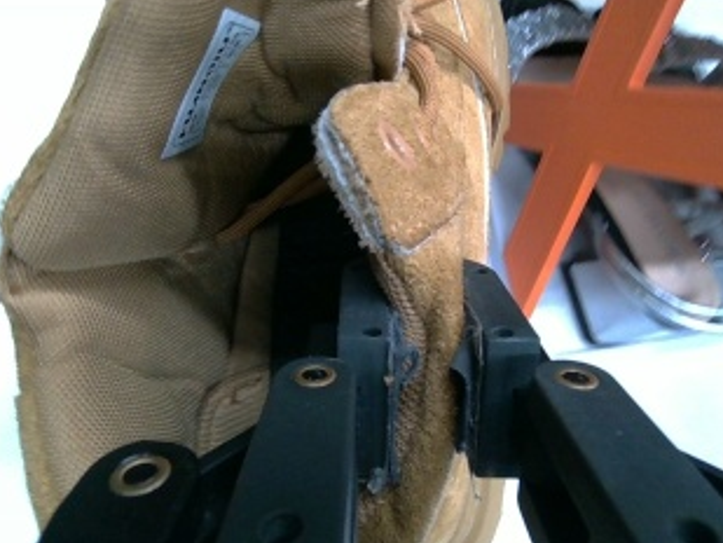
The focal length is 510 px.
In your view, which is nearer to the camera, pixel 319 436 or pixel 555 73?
pixel 319 436

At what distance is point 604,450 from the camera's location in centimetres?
5.7

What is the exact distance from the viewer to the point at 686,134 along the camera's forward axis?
0.571 ft

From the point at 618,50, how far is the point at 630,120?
1.14 inches

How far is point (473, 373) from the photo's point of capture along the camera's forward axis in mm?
81

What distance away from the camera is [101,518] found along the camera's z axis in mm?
52

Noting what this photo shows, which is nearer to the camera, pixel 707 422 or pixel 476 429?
pixel 476 429

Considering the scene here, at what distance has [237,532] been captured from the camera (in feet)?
0.158

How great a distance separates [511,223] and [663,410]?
0.146 metres

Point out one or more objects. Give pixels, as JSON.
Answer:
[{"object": "boot", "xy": [228, 263]}]

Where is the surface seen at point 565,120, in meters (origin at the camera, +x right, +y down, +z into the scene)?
(0.092, -0.068, 0.227)

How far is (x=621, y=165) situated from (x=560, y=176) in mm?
34

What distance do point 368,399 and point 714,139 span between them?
159mm

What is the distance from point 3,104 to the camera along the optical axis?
22.9 cm

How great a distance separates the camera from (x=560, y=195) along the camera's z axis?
0.233 m

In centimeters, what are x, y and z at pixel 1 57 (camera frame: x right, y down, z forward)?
(-16.5, -9.8, 23.5)

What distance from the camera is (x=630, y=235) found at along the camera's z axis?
0.251 m

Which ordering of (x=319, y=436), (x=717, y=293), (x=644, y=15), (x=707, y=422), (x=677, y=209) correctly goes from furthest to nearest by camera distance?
1. (x=707, y=422)
2. (x=677, y=209)
3. (x=717, y=293)
4. (x=644, y=15)
5. (x=319, y=436)
